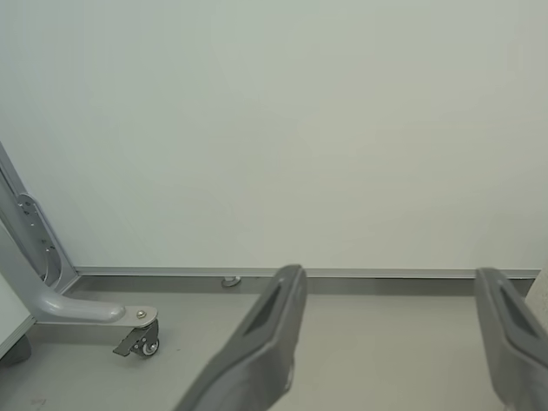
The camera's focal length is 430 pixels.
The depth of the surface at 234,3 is 58.6 centimetres.
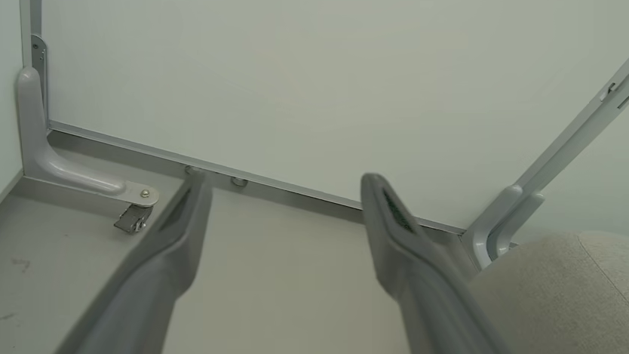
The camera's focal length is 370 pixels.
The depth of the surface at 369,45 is 59.7 centimetres.
